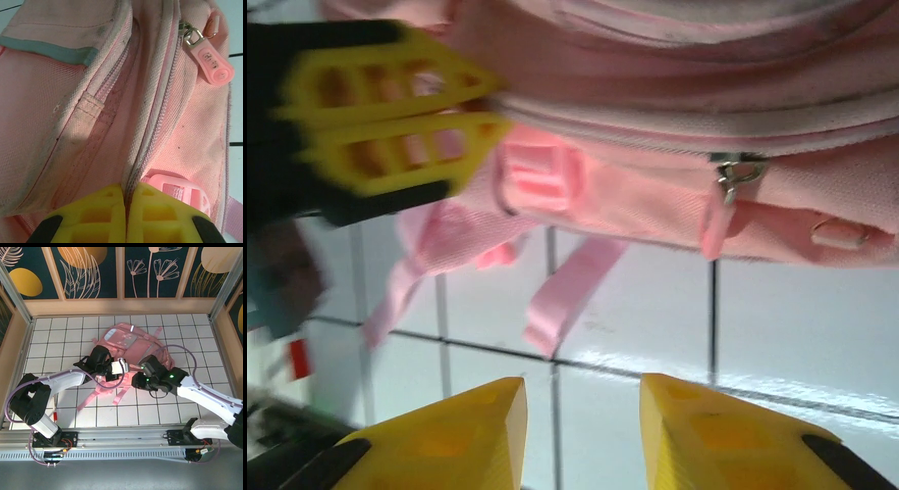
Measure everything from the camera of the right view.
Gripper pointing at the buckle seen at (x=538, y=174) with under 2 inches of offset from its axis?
Yes
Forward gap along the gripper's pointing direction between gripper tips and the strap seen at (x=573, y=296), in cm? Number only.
14.0
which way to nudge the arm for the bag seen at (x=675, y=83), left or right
right
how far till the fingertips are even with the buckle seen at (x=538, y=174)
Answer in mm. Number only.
94
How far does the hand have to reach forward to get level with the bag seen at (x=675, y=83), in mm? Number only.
51
